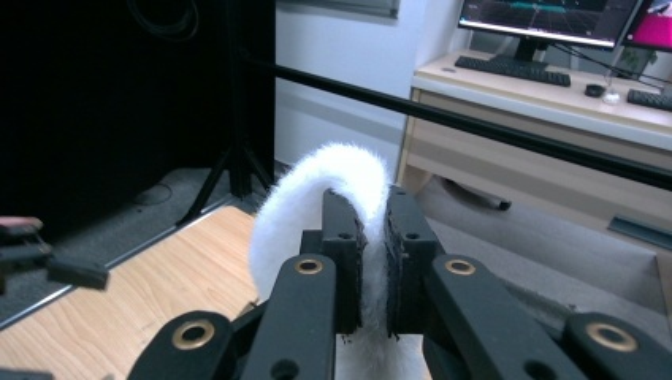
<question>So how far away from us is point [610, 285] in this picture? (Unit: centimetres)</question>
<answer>about 142.7 centimetres</answer>
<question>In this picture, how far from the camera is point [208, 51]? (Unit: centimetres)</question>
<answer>about 160.3 centimetres</answer>
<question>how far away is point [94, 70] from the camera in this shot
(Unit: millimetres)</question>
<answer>about 1241 millimetres</answer>
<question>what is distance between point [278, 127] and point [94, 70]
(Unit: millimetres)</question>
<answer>about 837 millimetres</answer>
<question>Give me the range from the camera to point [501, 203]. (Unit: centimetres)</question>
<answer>about 182.2 centimetres</answer>
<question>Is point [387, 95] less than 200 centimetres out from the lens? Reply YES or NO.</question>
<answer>YES</answer>
